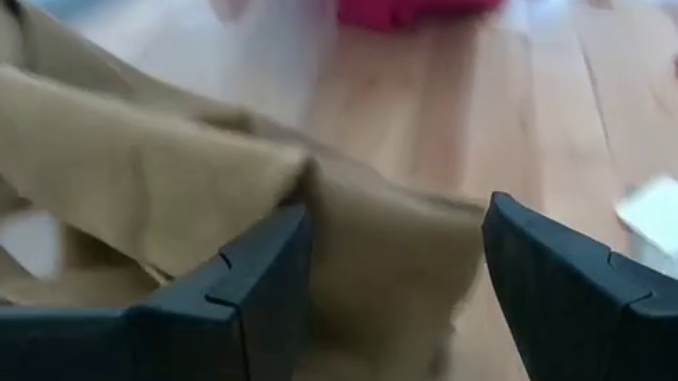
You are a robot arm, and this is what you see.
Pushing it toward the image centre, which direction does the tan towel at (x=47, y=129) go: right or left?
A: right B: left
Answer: A: right
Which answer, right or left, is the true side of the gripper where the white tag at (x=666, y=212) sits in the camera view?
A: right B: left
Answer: A: right
